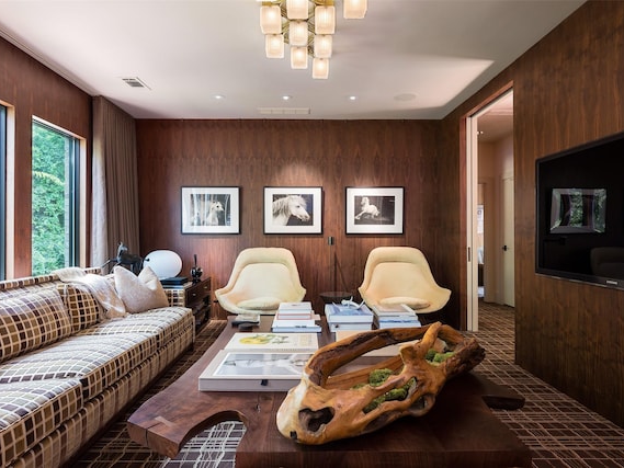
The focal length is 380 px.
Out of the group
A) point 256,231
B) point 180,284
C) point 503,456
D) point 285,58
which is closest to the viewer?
point 503,456

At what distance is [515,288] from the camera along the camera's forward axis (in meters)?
3.19

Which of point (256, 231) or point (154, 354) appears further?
point (256, 231)

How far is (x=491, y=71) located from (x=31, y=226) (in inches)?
164

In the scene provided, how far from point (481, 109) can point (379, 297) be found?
7.41 feet

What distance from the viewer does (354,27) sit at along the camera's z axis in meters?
2.64

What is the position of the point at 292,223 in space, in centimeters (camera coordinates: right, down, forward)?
(-25, -14, 475)

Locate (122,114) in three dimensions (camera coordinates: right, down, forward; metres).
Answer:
(-2.22, -1.40, 4.38)

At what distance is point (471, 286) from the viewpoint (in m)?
4.25

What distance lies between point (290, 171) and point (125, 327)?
9.13ft

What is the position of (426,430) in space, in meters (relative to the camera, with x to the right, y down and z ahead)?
(0.32, 0.55, 1.07)

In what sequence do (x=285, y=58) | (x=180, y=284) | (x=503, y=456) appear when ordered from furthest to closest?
(x=180, y=284), (x=285, y=58), (x=503, y=456)

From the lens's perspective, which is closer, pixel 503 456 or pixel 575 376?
pixel 503 456

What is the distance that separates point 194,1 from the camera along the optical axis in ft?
7.67

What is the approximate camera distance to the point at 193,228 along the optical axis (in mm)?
4750

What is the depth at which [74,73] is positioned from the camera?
11.1 feet

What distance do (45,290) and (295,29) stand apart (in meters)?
2.37

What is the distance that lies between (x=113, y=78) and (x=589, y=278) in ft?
13.4

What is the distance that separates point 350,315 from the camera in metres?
2.28

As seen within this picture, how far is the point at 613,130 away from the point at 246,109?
342 cm

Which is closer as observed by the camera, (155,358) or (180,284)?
(155,358)

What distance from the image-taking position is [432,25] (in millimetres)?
2633

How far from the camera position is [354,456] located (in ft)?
3.07
